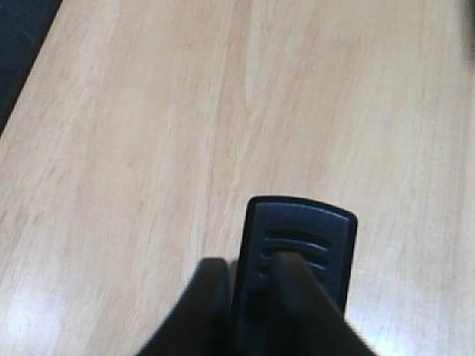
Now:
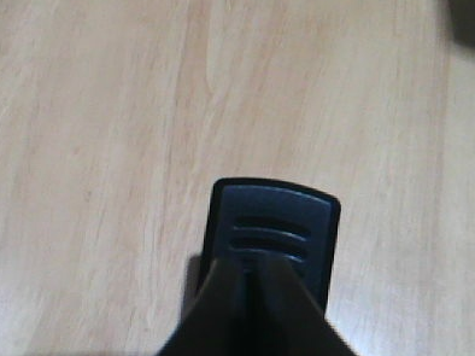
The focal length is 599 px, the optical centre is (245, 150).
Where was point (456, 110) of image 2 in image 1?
out of view
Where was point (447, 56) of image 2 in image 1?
[471, 75]
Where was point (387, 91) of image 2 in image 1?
[413, 108]
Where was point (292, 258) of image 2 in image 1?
[315, 266]
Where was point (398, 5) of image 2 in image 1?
[424, 27]
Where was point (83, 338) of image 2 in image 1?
[137, 332]
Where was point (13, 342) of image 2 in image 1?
[77, 334]
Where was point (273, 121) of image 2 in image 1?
[306, 137]
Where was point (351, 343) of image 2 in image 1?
[377, 342]
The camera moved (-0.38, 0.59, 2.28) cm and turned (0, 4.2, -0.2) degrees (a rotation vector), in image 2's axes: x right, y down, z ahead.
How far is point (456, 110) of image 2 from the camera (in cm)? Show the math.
In image 1: out of view, so can't triangulate
Depth: about 23.8 cm
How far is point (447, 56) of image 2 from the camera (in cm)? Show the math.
In image 1: (471, 75)
Lens distortion: small
Without the rotation = (471, 75) rotated by (0, -4.2, 0.2) degrees = (422, 78)
Shift in x = 422 - 447 = -25 px
Pixels from centre = 422 - 245 = 177 px
Depth = (focal length * move right - pixels from centre * move ahead) / shift = (599 * (-0.38) - 177 * 2.28) / (-25) = (-227.62 - 403.56) / (-25) = -631.18 / (-25) = 25.2 cm
